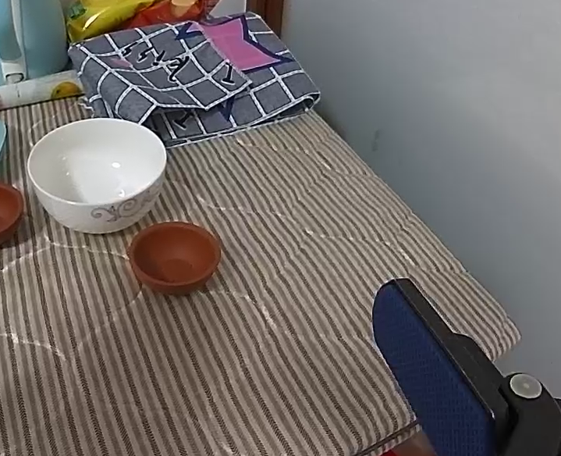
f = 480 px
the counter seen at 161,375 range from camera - 324 mm
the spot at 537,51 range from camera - 419 mm
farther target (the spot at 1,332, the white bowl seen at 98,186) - the white bowl seen at 98,186
